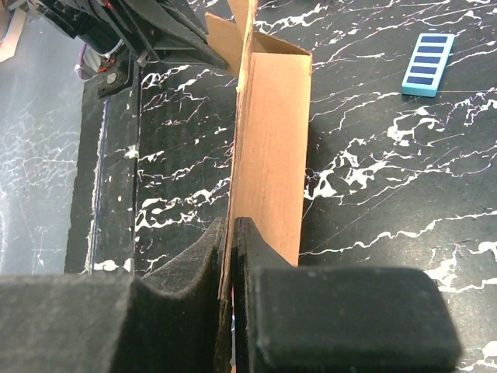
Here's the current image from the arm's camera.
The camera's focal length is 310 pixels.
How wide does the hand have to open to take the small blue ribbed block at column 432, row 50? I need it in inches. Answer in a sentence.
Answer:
The real width of the small blue ribbed block at column 432, row 50 is roughly 1.2 inches.
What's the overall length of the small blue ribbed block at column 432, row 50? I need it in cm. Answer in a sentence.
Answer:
The estimated length of the small blue ribbed block at column 432, row 50 is 6.0 centimeters.
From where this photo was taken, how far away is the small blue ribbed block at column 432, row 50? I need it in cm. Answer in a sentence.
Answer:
The small blue ribbed block at column 432, row 50 lies at roughly 27.7 centimeters from the camera.
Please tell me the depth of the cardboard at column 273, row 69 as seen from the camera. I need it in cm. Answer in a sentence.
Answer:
The distance from the camera to the cardboard at column 273, row 69 is 22.4 centimeters.
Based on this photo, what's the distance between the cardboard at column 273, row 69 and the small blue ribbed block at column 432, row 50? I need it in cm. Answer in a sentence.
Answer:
The estimated distance from the small blue ribbed block at column 432, row 50 to the cardboard at column 273, row 69 is 16.3 centimeters.
